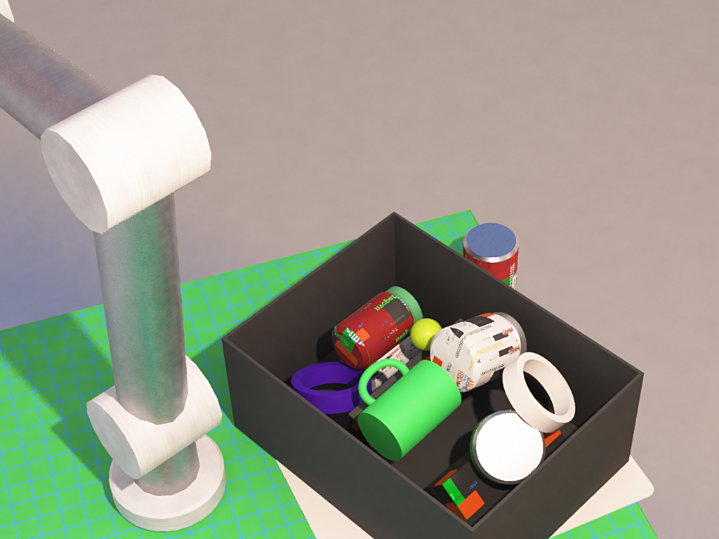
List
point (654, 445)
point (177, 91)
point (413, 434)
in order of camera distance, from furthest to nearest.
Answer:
point (654, 445) → point (413, 434) → point (177, 91)

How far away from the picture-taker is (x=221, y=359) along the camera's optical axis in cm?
193.5

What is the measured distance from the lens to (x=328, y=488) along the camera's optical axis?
1746 mm

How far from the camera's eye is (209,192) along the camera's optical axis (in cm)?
330.3

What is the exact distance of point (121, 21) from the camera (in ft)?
12.376

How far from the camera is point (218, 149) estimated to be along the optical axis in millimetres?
3408

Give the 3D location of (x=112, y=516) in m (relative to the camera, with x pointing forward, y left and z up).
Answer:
(1.765, 0.301, -0.301)

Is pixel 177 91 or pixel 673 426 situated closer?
pixel 177 91

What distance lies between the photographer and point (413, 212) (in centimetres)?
323.8

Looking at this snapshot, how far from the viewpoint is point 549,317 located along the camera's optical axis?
5.726 ft

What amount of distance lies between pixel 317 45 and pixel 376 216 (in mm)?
647

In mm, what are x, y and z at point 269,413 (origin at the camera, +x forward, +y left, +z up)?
(1750, 109, -174)

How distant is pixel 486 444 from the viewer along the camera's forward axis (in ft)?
5.454

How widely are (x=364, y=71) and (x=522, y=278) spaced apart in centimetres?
79.7

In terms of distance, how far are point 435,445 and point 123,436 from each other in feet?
1.351

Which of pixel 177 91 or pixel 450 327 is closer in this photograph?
pixel 177 91

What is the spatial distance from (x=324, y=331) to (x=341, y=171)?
58.30 inches
